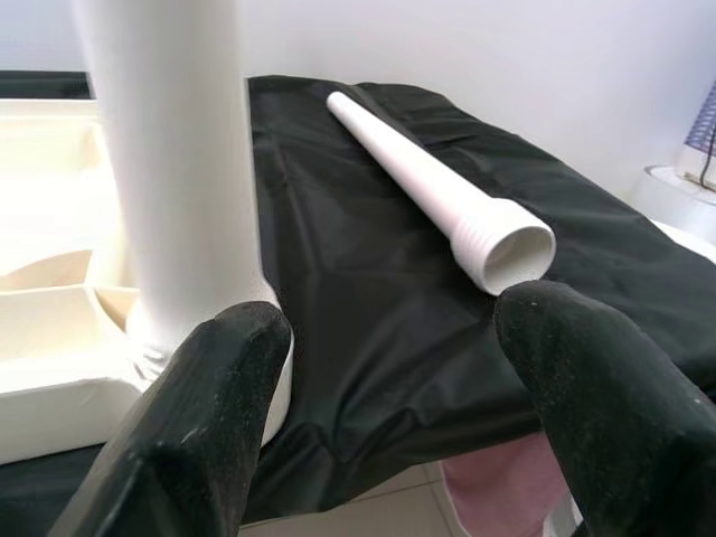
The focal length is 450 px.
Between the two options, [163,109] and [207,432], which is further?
[163,109]

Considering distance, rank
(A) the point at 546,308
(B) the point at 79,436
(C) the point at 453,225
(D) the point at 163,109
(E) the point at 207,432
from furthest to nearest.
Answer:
1. (C) the point at 453,225
2. (B) the point at 79,436
3. (D) the point at 163,109
4. (A) the point at 546,308
5. (E) the point at 207,432

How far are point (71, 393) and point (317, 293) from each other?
127 mm

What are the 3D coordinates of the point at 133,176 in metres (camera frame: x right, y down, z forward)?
(-0.062, -0.024, 0.124)

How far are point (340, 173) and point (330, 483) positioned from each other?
0.869 feet

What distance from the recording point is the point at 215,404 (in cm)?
6.3

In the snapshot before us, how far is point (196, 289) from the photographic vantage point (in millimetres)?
142

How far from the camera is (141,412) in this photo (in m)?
0.061

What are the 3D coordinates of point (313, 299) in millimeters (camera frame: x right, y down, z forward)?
(-24, 20, 248)

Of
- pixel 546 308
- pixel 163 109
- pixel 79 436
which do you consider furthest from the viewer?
pixel 79 436

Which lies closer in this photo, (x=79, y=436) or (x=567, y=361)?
(x=567, y=361)

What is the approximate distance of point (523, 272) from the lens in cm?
24.7

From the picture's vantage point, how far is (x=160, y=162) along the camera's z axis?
122 mm

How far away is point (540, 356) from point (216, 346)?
5.9 centimetres

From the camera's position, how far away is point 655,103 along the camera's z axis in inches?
32.70

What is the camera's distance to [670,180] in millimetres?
892

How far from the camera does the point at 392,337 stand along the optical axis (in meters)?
0.231

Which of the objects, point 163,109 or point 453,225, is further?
point 453,225

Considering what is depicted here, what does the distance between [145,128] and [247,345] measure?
7.3cm

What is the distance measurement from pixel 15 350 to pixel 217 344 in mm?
142

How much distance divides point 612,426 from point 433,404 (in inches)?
5.65

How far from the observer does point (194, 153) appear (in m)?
0.123

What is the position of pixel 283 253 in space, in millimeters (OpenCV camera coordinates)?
(-46, -6, 280)
